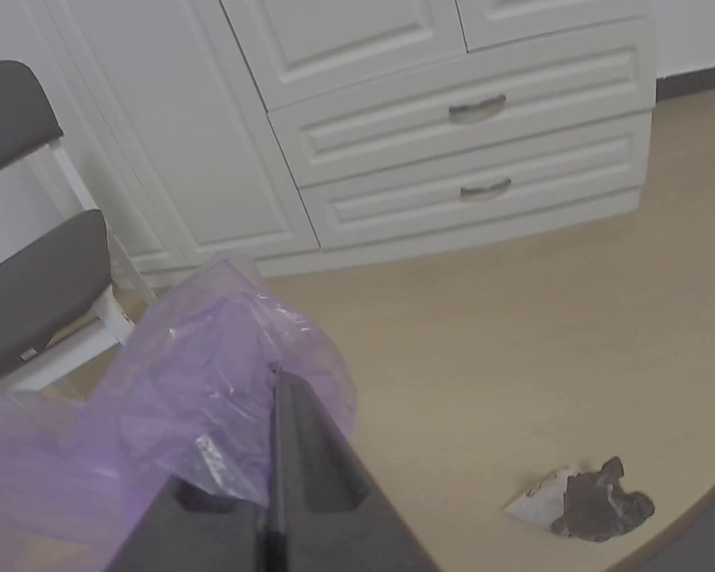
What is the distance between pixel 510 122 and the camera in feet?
2.032

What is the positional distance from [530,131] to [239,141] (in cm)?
60.0

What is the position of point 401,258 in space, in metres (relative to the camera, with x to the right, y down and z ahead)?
(0.113, -0.066, 0.900)

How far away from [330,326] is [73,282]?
0.549 m

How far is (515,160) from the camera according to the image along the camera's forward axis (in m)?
0.681

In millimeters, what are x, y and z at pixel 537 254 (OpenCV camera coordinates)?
(414, -57, 790)

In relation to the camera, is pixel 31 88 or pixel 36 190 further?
pixel 36 190

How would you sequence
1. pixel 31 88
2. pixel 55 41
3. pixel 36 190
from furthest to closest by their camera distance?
1. pixel 36 190
2. pixel 55 41
3. pixel 31 88

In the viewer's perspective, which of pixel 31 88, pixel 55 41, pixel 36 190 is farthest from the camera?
pixel 36 190

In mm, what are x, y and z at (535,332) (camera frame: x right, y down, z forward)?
(336, 97, 663)

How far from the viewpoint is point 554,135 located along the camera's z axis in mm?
639

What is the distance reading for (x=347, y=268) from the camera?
926 mm

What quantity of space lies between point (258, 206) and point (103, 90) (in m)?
0.469

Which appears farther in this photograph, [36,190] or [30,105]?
[36,190]

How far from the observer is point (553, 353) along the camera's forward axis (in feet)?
2.045

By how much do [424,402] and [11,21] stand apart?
4.088 ft

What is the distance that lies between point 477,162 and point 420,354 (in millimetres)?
394

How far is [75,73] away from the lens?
0.517 metres

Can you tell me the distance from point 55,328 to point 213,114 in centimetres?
52.5

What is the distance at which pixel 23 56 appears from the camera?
46.0 cm

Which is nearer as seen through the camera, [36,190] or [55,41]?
[55,41]

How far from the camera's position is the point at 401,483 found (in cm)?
53.8

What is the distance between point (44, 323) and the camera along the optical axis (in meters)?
0.289
